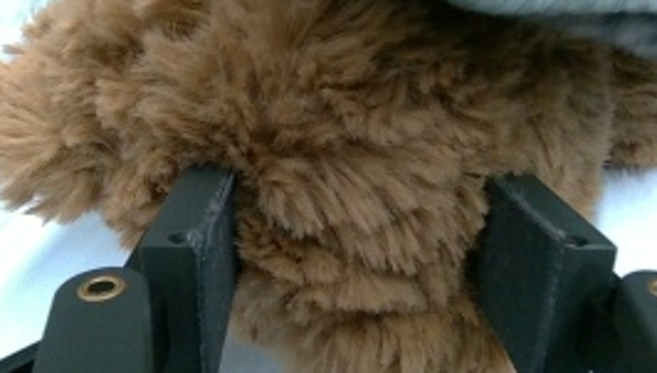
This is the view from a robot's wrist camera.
How far is the spot at pixel (x=569, y=184) away from the brown teddy bear at (x=324, y=122)?
1. 1.5 centimetres 2. 2.7 centimetres 3. 4.7 centimetres
3
Please determine how far apart the spot at pixel (x=547, y=352) and the spot at pixel (x=611, y=216) are.
1. 9.4 centimetres 2. 14.2 centimetres
2
Need depth of the spot at pixel (x=144, y=129) from the camera.
1. 13.5 centimetres 2. 9.2 centimetres 3. 4.3 centimetres 4. 6.3 centimetres
2
how far away is the brown teddy bear at (x=324, y=122) from the camera in this shot
1. 8.3 centimetres 2. 5.3 centimetres
1
Report the depth value at the spot at pixel (x=527, y=248).
1. 2.6 centimetres 2. 7.9 centimetres 3. 4.5 centimetres
2
Would the spot at pixel (x=569, y=184) be farther from the viewpoint than the spot at pixel (x=547, y=352)?
1. No 2. Yes
2
Let me know the depth of the spot at pixel (x=25, y=142).
1. 11.4 centimetres 2. 3.1 centimetres 3. 5.9 centimetres 4. 1.6 centimetres
1
In terms of distance from the camera, does the spot at pixel (x=179, y=366) exceed the spot at pixel (x=611, y=216)?
1. Yes 2. No
2
